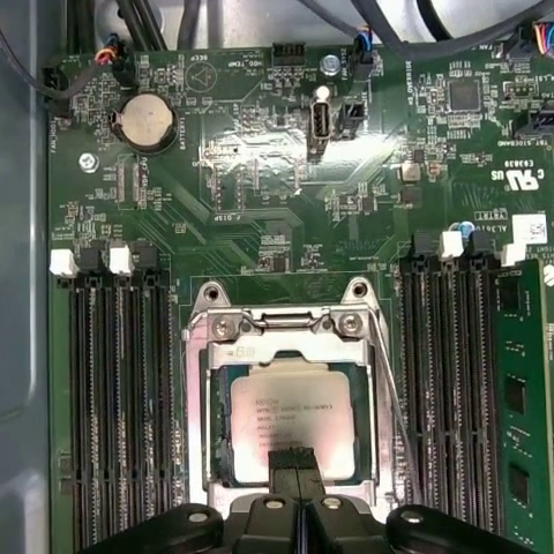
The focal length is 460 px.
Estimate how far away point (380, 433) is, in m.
0.17
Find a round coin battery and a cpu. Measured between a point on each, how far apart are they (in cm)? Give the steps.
Round coin battery: pixel (144, 119), depth ≈ 17.1 cm
Cpu: pixel (292, 404), depth ≈ 16.4 cm
Difference across the image ≈ 11.8 cm
Depth difference = 17.1 − 16.4 = 0.7 cm
Distance = √(difference across the image² + depth difference²) = √(11.8² + 0.7²) = 11.8 cm
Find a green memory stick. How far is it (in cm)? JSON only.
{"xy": [519, 394], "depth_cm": 15.1}
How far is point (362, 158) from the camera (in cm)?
17.6
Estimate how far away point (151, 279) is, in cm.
16.5
